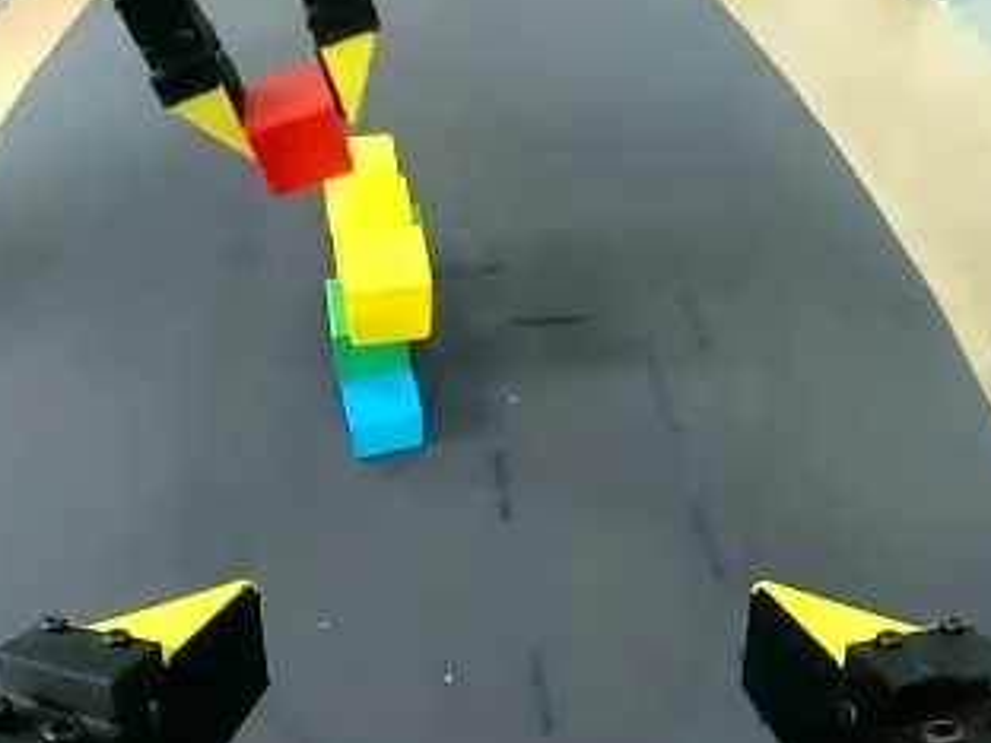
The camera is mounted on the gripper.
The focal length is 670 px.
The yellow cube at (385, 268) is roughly 29 millimeters across.
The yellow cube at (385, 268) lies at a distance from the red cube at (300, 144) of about 53 millimeters.
